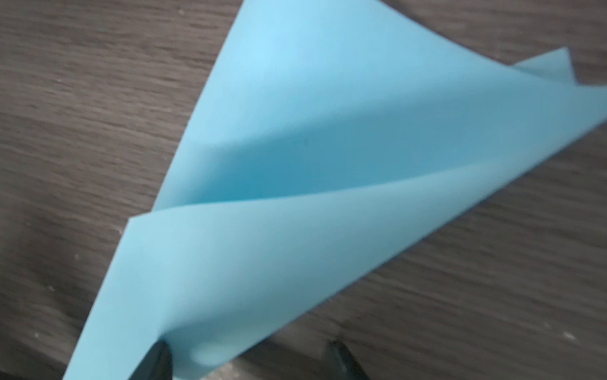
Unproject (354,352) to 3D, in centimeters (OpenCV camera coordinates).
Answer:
(1.3, 4.1, 10.1)

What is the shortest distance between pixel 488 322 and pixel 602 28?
68mm

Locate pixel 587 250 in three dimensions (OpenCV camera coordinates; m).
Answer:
(0.063, 0.012, 0.090)

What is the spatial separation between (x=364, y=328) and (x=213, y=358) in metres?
0.045

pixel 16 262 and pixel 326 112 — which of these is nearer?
pixel 326 112

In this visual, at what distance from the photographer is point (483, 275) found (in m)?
0.094

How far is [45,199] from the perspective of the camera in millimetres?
113

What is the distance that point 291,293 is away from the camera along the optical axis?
0.099m

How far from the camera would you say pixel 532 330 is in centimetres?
9.4

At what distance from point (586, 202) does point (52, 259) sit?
0.159 m

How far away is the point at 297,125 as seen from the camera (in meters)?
0.095

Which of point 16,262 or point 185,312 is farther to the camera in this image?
point 16,262

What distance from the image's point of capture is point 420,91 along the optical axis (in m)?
0.090

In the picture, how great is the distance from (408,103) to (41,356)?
0.152 m

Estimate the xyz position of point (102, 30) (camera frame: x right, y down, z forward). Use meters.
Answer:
(-0.068, -0.050, 0.102)

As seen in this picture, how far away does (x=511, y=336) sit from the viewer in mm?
95

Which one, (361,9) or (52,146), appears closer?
(361,9)

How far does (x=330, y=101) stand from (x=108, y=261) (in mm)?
89

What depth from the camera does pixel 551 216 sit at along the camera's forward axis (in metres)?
0.090

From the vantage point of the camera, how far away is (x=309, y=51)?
3.65 inches

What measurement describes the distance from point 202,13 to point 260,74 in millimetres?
26
